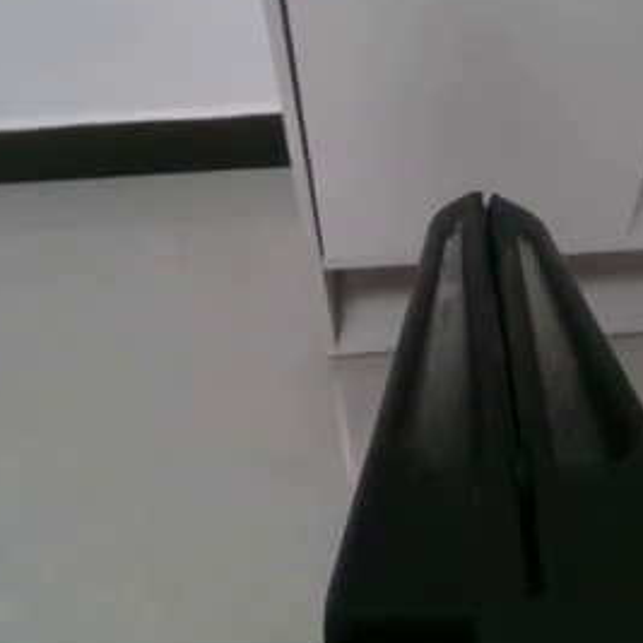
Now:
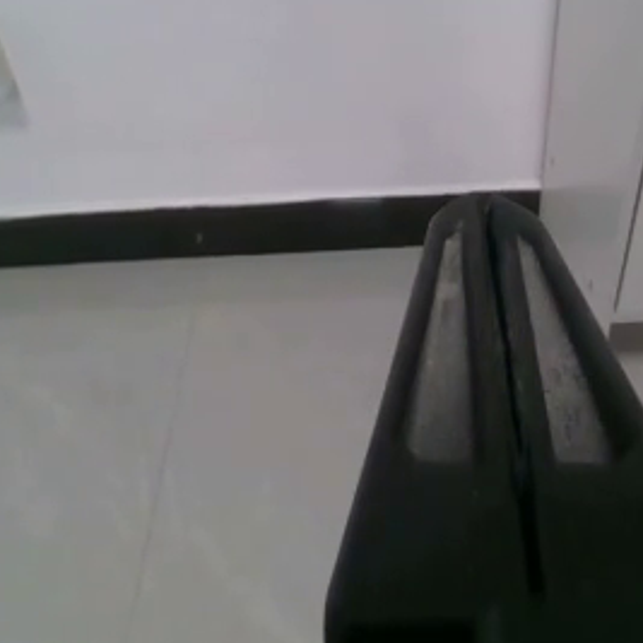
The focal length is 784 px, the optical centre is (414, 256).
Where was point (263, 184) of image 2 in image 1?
out of view
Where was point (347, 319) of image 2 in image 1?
[94, 253]
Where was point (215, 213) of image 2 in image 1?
out of view
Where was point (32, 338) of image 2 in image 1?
out of view
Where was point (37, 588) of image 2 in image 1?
out of view
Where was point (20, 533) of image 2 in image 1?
out of view
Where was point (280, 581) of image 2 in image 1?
out of view
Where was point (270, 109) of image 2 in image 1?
out of view
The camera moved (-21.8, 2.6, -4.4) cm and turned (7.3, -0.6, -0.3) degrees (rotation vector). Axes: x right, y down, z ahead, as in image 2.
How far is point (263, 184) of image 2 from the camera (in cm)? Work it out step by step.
Match in image 1: out of view, so can't triangulate
Depth ≈ 74.8 cm
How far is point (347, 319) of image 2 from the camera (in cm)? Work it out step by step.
Match in image 1: (94, 253)
Lens distortion: small
With the camera's turn undone = (94, 253) rotated by (-7.3, 0.6, 0.3) degrees = (101, 352)
Shift in x = 101 − 347 = -246 px
Pixels from centre = 101 − 414 = -313 px
Depth = (focal length × move right − pixels from centre × move ahead) / shift = (784 × (-21.8) − (-313) × (-4.4)) / (-246) = (-17091.2 − 1377.2) / (-246) = -18468.4 / (-246) = 75.1 cm
